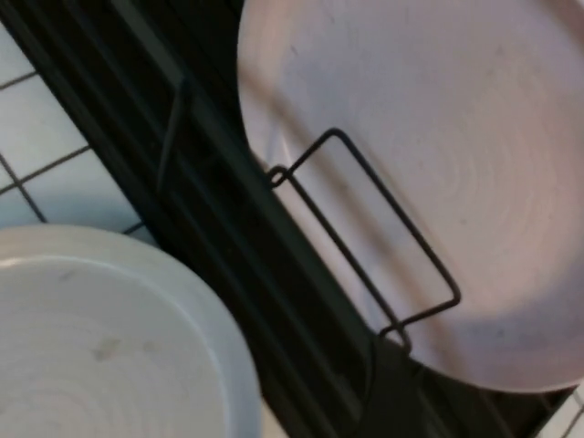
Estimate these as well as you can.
(1) How far is pixel x=579, y=192 located from the plate at x=438, y=174?
[A] 24mm
[B] 56mm
[C] 37mm
[D] 84mm
Solution: B
(2) How far is pixel x=234, y=213 located from pixel x=518, y=340?
[A] 151mm
[B] 306mm
[C] 437mm
[D] 215mm
Solution: A
(3) How far is pixel x=152, y=208 located from pixel x=106, y=373?
[A] 42mm
[B] 85mm
[C] 173mm
Solution: B
(4) How far is pixel x=528, y=81 located from pixel x=537, y=67 (millimeters)?
Solution: 6mm.
(5) Work out how far pixel x=106, y=373 is from the camera's viewpoint.
[A] 268mm
[B] 137mm
[C] 526mm
[D] 70mm
Solution: A
(6) What depth does the camera see pixel x=537, y=67 at?
[A] 409mm
[B] 198mm
Solution: B
(7) Could you estimate how far the plate at x=438, y=174 is from the camera?
[A] 134mm
[B] 75mm
[C] 432mm
[D] 240mm
Solution: D
